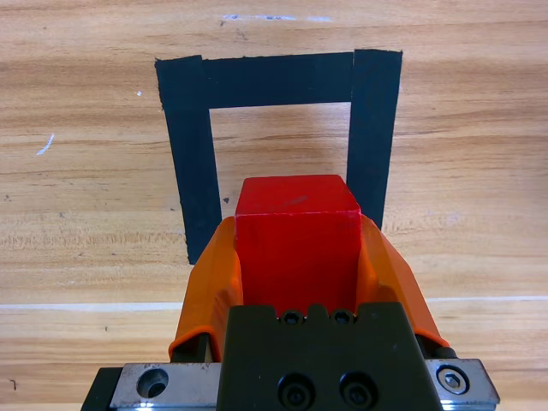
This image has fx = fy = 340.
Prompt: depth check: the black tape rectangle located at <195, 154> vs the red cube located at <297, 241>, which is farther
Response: The black tape rectangle.

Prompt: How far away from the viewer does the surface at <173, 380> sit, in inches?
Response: Roughly 3.0 inches.

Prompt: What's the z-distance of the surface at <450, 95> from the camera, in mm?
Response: Roughly 144 millimeters.

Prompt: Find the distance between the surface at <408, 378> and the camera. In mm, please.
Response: Roughly 65 millimeters.

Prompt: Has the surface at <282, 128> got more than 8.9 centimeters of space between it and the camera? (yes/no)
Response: Yes.

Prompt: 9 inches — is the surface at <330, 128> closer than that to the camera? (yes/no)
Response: Yes.

